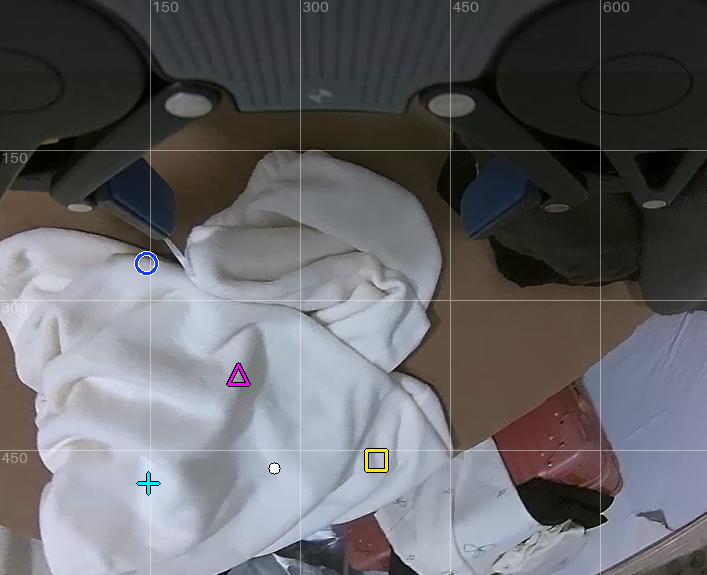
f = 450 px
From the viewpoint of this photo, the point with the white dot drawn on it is 34.5 cm away.
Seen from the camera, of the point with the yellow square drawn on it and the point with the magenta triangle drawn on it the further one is the point with the yellow square drawn on it.
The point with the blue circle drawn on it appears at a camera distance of 27.2 cm.
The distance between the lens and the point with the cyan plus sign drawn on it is 27.4 cm.
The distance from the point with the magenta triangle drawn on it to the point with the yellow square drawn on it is 19.1 cm.
